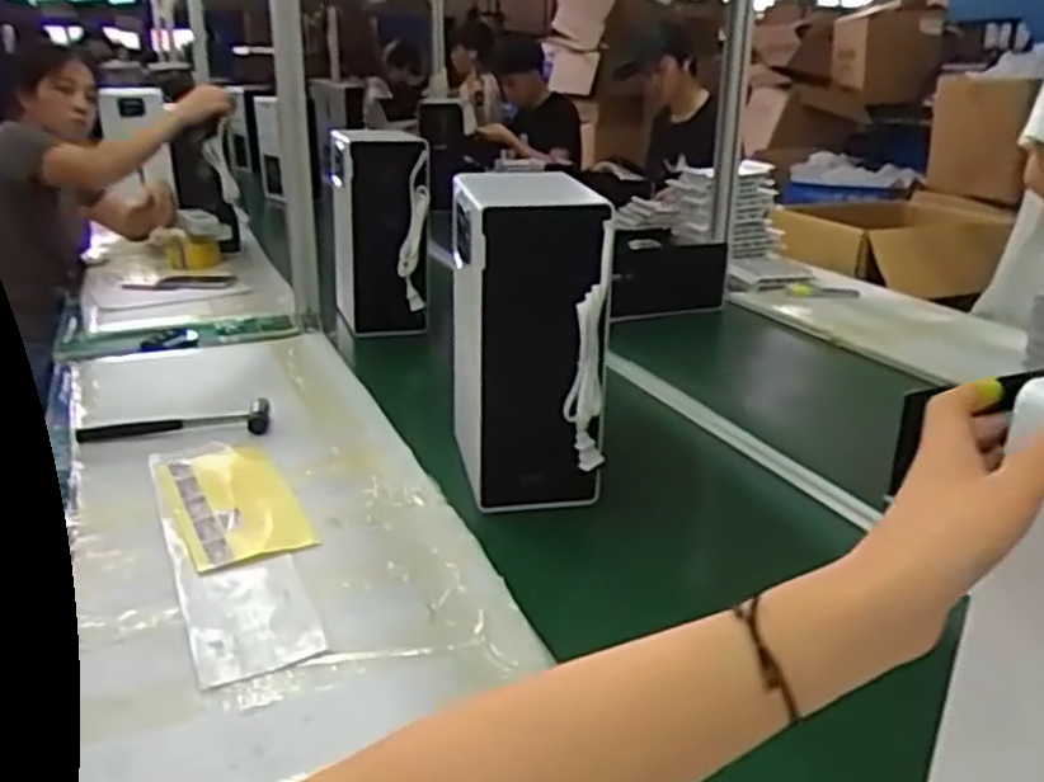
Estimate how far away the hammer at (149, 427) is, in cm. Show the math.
Opposite edges: (76, 429), (271, 420)
Actual size across the view ≈ 26.2 cm
Size in pixels = √((271 - 76)² + (429 - 420)²) = 195 px
Focal length ≈ 890 px
Distance = focal length × actual size / size in pixels = 890 × 26.2 / 195 = 119.6 cm
